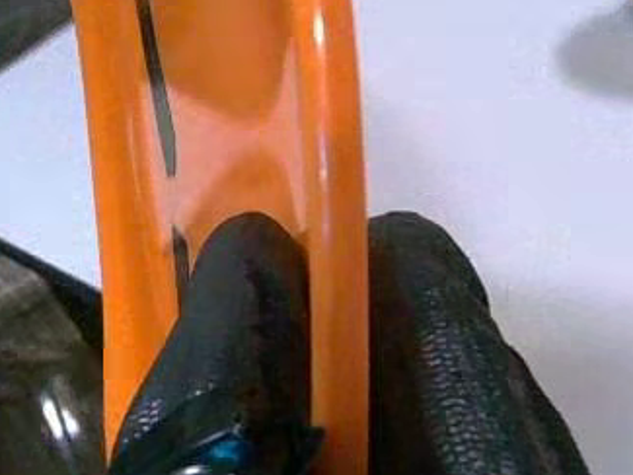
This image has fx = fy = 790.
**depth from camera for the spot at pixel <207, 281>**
7.5 cm

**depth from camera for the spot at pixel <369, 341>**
7.0 cm

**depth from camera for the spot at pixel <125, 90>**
20.7 cm

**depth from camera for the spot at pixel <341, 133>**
6.2 cm

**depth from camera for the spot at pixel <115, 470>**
6.2 cm

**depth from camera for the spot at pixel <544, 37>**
39.8 cm

